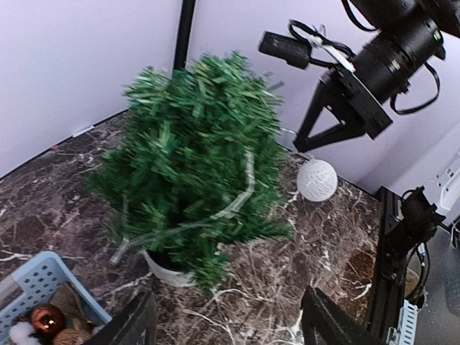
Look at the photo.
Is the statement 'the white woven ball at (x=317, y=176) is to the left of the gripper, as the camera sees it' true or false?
false
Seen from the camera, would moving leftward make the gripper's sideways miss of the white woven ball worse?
yes
